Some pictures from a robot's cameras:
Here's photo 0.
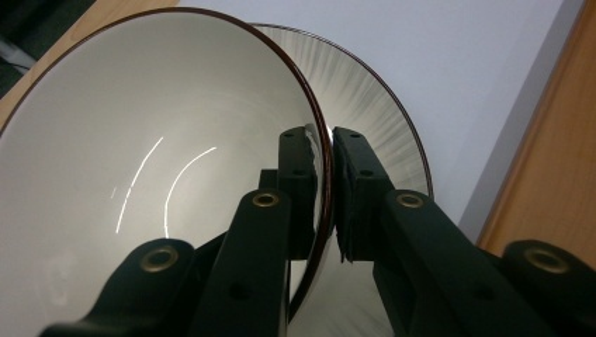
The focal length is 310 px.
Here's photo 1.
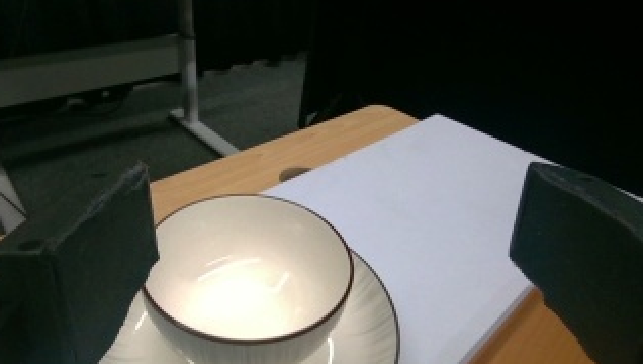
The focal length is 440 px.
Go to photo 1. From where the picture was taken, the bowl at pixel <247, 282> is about 30 cm away.
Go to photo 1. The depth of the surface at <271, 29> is 265 cm.
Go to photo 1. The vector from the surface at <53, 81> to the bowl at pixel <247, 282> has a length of 154 cm.
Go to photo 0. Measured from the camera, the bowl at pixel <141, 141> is 15 cm away.
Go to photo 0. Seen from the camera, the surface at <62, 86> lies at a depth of 11 cm.
